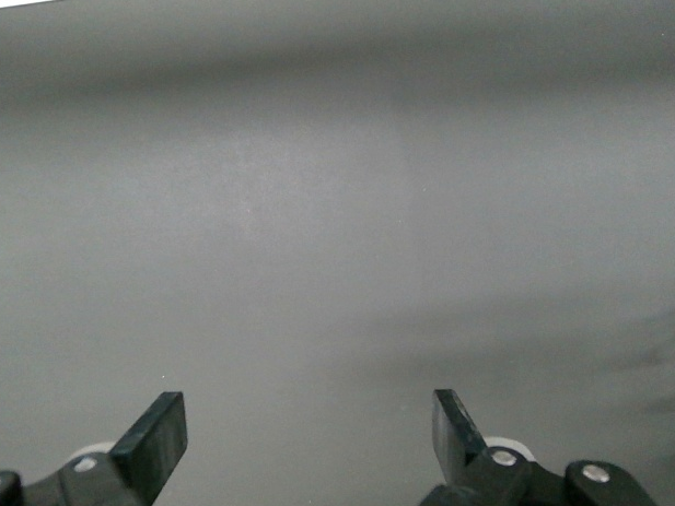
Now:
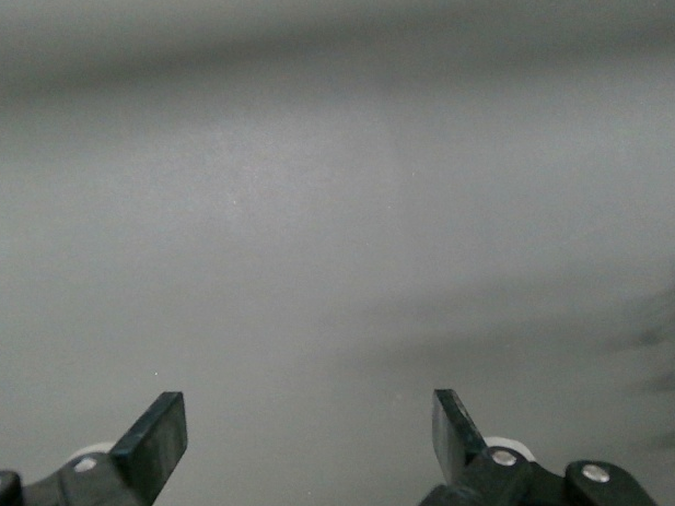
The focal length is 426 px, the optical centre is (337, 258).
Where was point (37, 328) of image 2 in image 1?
[49, 326]
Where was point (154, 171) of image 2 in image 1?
[171, 177]
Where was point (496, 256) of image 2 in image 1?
[502, 272]
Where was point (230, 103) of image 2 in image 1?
[248, 113]
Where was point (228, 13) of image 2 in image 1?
[250, 27]
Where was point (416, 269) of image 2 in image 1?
[424, 282]
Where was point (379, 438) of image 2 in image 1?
[381, 448]
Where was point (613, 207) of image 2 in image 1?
[618, 228]
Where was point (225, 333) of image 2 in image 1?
[234, 339]
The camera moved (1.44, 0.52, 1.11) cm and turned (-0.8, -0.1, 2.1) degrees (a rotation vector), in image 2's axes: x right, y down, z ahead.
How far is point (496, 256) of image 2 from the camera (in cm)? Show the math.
Same point in image 1: (502, 272)
Lens distortion: small
Corrected for the turn = (502, 272) rotated by (0.8, 0.1, -2.1) degrees = (503, 260)
Parallax in x = 503 − 496 = 7 px, too small to triangulate
Depth ≈ 54.7 cm
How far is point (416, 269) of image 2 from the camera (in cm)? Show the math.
Same point in image 1: (424, 282)
Lens distortion: small
Corrected for the turn = (424, 282) rotated by (0.8, 0.1, -2.1) degrees = (425, 273)
Parallax in x = 425 − 416 = 9 px, too small to triangulate
Depth ≈ 55.0 cm
